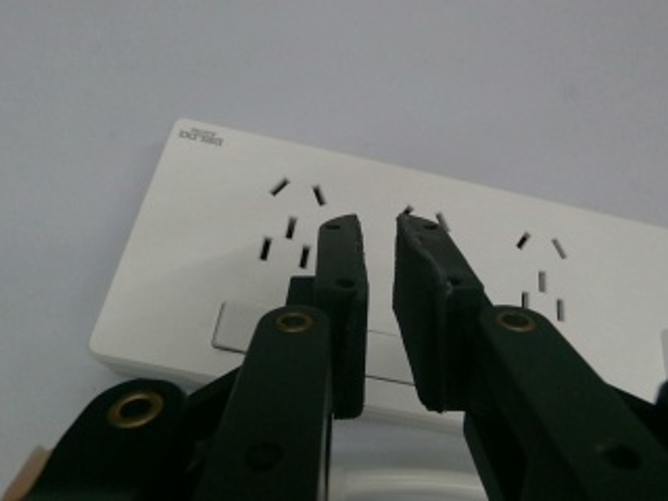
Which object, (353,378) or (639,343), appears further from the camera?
(639,343)

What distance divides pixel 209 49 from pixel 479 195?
13.5cm

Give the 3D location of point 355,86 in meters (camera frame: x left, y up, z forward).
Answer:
(-0.010, 0.075, 0.207)

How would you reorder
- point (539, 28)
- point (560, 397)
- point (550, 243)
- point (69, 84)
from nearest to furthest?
point (560, 397)
point (550, 243)
point (69, 84)
point (539, 28)

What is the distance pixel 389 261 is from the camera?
14.6cm

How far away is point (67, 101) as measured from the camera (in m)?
0.185

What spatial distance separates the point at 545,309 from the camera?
0.150 meters

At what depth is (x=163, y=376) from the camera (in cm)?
13.3

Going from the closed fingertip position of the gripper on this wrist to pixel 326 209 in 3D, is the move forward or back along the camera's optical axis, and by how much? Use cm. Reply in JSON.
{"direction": "forward", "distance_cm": 4.3}

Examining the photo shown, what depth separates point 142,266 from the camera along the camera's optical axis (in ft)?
0.455

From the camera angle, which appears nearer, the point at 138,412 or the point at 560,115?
the point at 138,412

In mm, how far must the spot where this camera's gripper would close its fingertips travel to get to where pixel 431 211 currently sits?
54

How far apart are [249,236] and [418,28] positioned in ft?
0.496

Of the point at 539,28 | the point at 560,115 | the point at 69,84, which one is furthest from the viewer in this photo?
the point at 539,28

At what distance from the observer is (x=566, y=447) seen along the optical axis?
0.050 m

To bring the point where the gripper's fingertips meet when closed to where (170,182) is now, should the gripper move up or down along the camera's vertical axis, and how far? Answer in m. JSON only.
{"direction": "up", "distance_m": 0.024}

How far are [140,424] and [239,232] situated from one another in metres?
0.093

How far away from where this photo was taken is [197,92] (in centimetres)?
19.4

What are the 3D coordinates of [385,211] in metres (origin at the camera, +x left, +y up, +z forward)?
(-0.018, 0.013, 0.157)

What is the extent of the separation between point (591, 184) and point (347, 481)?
16.7 centimetres

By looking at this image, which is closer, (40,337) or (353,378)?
(353,378)

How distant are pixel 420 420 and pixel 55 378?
116 mm

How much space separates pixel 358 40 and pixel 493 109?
7.3cm

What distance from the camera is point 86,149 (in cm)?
17.8

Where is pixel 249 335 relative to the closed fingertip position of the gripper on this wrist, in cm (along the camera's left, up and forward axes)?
(3.8, -2.3, 2.2)

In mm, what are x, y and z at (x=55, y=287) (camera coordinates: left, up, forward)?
(95, -12, 157)

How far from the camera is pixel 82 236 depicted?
0.540ft
